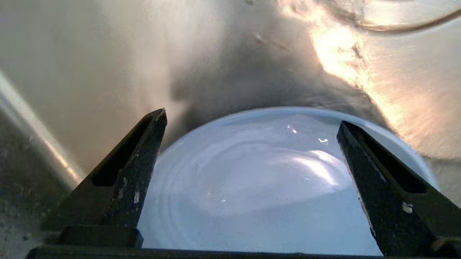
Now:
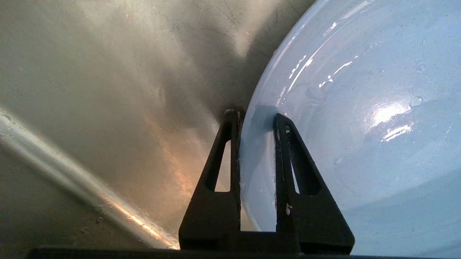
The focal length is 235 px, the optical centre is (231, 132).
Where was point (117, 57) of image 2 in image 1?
[59, 11]
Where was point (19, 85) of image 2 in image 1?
out of view
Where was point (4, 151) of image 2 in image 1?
out of view
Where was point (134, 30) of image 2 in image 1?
out of view
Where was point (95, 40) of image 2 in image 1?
out of view
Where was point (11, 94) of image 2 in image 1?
out of view
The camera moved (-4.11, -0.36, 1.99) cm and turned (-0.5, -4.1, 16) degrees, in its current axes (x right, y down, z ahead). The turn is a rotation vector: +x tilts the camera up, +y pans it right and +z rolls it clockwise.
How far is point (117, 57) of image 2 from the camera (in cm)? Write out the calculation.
In image 1: (59, 11)
Lens distortion: small
With the camera's turn undone = (59, 11) rotated by (0.5, 4.1, -16) degrees = (58, 62)
Disparity in x = 58 − 117 = -59 px
Pixels from centre = 58 − 231 = -173 px
Depth = (focal length × move right − pixels from centre × move ahead) ÷ disparity = (235 × (-4.11) − (-173) × 1.99) ÷ (-59) = (-965.85 − (-344.27)) ÷ (-59) = -621.58 ÷ (-59) = 10.5 cm
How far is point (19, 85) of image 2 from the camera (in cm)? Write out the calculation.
In image 1: out of view, so can't triangulate
Estimated depth ≈ 9.9 cm
